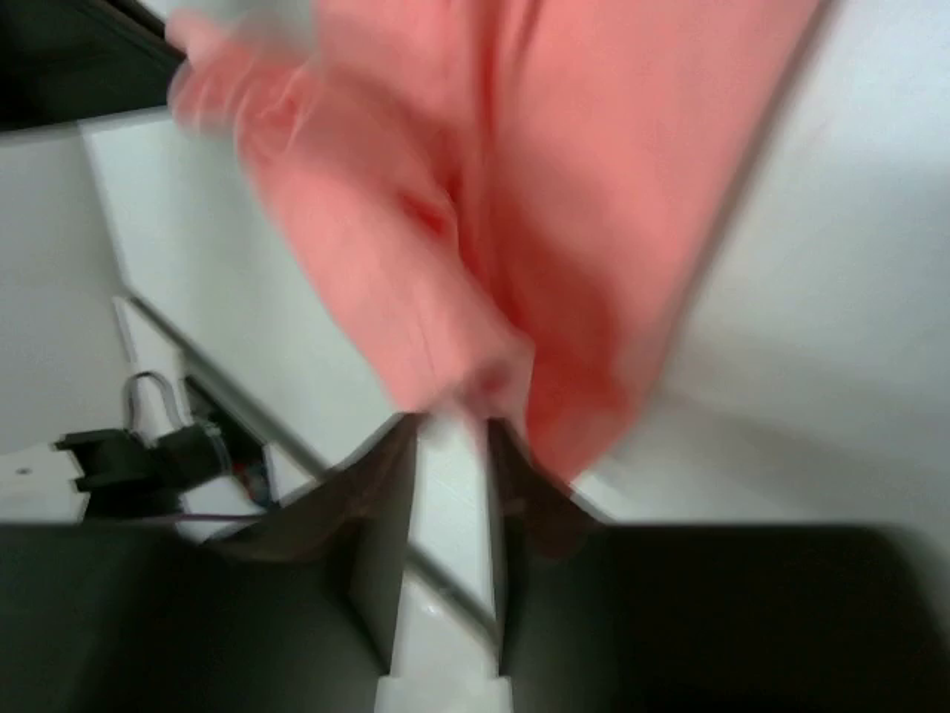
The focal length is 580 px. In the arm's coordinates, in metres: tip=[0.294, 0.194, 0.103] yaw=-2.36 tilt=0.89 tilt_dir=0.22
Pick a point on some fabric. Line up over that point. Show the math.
Fabric: at (493, 178)
Spot straight below the gripper: (638, 338)
Offset right in the image: about -0.067 m
Offset up in the image: about 0.047 m
Image right, in the arm's axes = (cos(yaw), sin(yaw)) = (cos(-2.36), sin(-2.36)) = (-0.710, -0.704)
Image up, in the arm's axes = (-sin(yaw), cos(yaw)) = (0.704, -0.710)
Move = offset right * image right + offset up * image up = -0.067 * (-0.710, -0.704) + 0.047 * (0.704, -0.710) = (0.081, 0.014) m
Target = tip + move = (0.294, 0.194) + (0.081, 0.014) = (0.375, 0.208) m
Distance to move = sqrt(0.081^2 + 0.014^2) = 0.082 m
Already lined up (within 0.02 m)? 0.082 >= 0.02, so no
